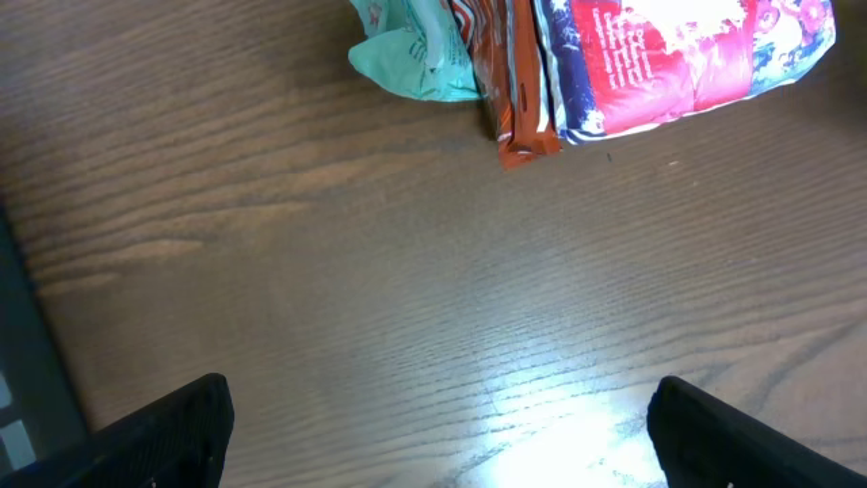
Can you see if the teal packet seen at (411, 56) is left of the fingertips?

yes

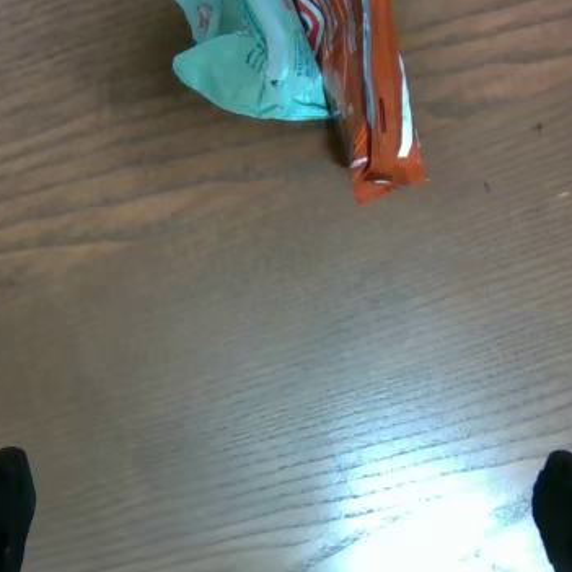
Can you see if the teal packet seen at (248, 66) is left of the fingertips?

yes

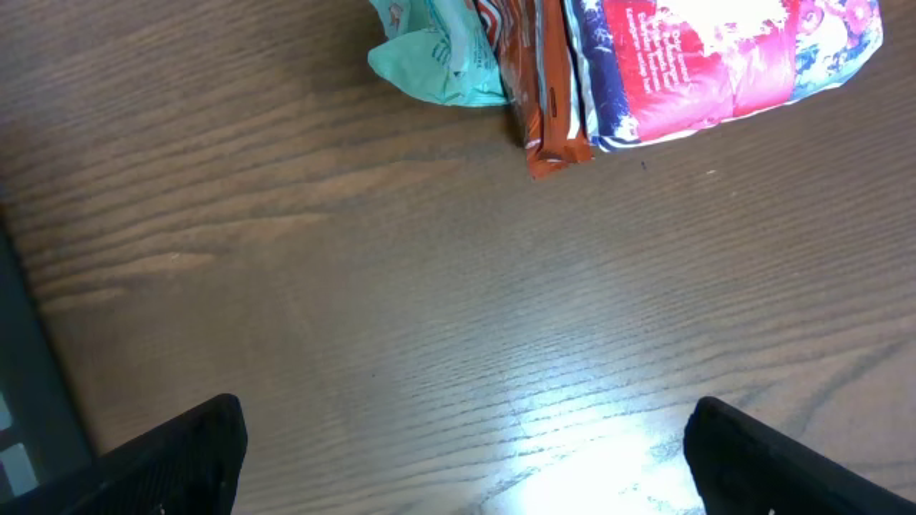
Can you see if the teal packet seen at (434, 59) is left of the fingertips?

yes

